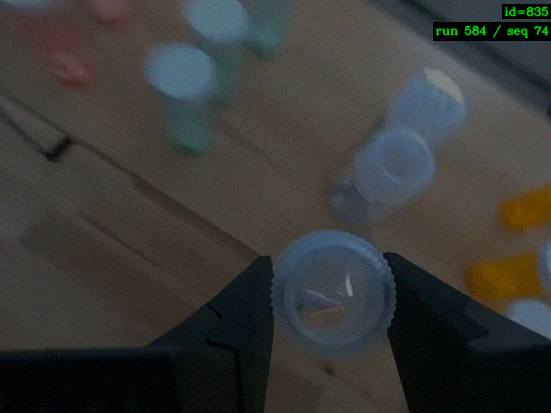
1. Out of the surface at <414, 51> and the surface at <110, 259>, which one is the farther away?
the surface at <110, 259>
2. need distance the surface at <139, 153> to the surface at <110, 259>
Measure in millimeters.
156 mm
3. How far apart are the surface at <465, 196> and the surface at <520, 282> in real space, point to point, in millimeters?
71 mm
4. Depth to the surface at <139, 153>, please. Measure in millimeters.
206 mm
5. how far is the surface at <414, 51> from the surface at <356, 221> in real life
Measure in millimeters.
139 mm
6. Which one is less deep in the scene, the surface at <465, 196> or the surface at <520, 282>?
the surface at <520, 282>
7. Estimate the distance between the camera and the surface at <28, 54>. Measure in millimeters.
214 mm
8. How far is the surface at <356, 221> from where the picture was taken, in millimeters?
205 mm
